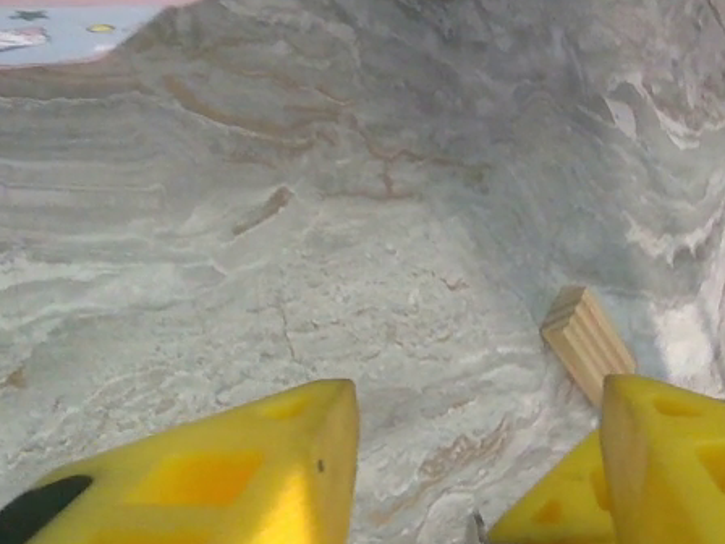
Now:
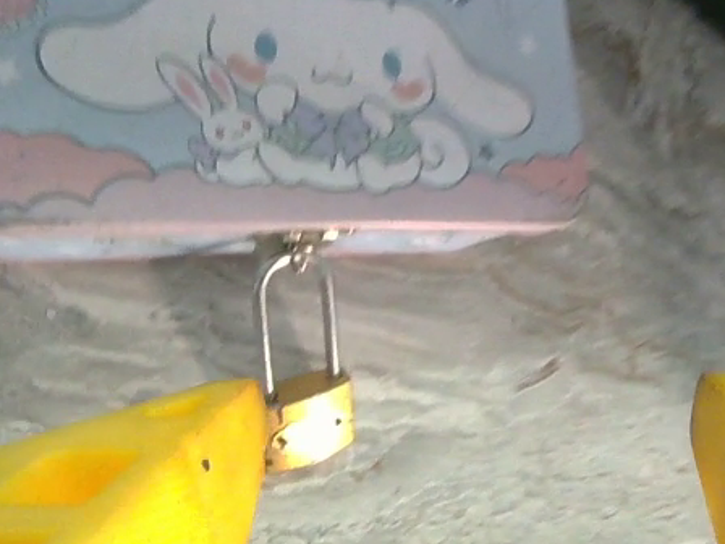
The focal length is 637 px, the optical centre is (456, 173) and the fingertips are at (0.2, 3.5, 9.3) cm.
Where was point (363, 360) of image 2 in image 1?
out of view
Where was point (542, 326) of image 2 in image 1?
[259, 150]
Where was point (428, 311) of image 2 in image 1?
[68, 149]
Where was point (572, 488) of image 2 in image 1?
[323, 335]
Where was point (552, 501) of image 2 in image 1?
[299, 356]
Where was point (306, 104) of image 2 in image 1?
out of view
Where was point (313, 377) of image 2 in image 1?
out of view
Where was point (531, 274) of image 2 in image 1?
[234, 84]
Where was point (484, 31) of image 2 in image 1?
out of view
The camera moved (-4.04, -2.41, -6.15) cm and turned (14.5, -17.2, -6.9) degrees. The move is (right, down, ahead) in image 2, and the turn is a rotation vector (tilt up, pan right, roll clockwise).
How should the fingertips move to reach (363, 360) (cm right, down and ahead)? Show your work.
Same point in image 1: out of view, so can't triangulate
Depth by eye ≈ 23.3 cm
Right of the camera = (x - centre x) × depth / focal length = (363 - 456) × 23.3 / 637 = -3.4 cm
Down from the camera = (y - centre y) × depth / focal length = (360 - 173) × 23.3 / 637 = 6.8 cm
Offset = (right, down, depth) - fingertips = (-3.4, 6.8, 23.3) - (0.2, 3.5, 9.3) = (-3.6, 3.3, 14.0) cm
Between the fingers? no
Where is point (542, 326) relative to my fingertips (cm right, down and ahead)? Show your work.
Same point in image 1: (259, 150)
Lens distortion: small
Corrected for the turn = (259, 150) rotated by (-14.5, 17.2, 6.9) degrees = (449, 300)
Parallax in x = 449 - 542 = -93 px
Pixels from centre = 449 - 456 = -7 px
Depth = (focal length × move right - pixels from centre × move ahead) / parallax = (637 × (-4.04) - (-7) × (-6.15)) / (-93) = (-2573.48 - 43.05) / (-93) = -2616.53 / (-93) = 28.1 cm
Right of the camera = (x - centre x) × depth / focal length = (542 - 456) × 28.1 / 637 = 3.8 cm
Down from the camera = (y - centre y) × depth / focal length = (326 - 173) × 28.1 / 637 = 6.7 cm
Offset = (right, down, depth) - fingertips = (3.8, 6.7, 28.1) - (0.2, 3.5, 9.3) = (3.6, 3.2, 18.8) cm
Between the fingers? no
